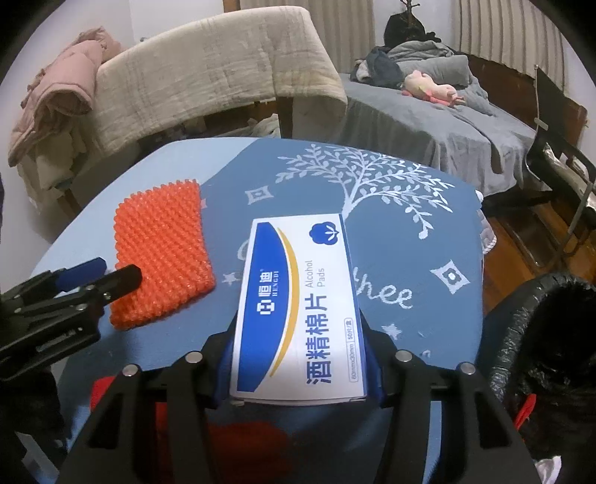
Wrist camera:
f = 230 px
Between the spot at (307, 333) and the spot at (407, 371), the one lying at greater depth is the spot at (307, 333).
From the viewpoint of this photo, the spot at (156, 202) is 18.0 centimeters away.
The segment joining the spot at (253, 429) and the spot at (156, 202) has a length of 19.7 centimeters.
From the lens, the spot at (190, 126) is about 198.6 centimeters away.
